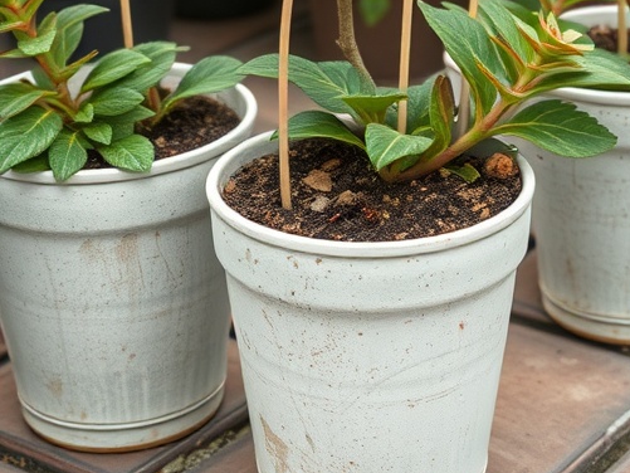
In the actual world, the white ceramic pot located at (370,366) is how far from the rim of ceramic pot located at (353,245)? 5.7 cm
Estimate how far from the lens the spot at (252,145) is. 100.0 cm
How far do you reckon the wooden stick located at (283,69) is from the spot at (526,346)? 25.2 cm
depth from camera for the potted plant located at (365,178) 97.0 cm
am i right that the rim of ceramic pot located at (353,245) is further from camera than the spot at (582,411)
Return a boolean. False
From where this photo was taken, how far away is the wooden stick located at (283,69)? 95.5 cm
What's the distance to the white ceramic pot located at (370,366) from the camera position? 91.1 cm
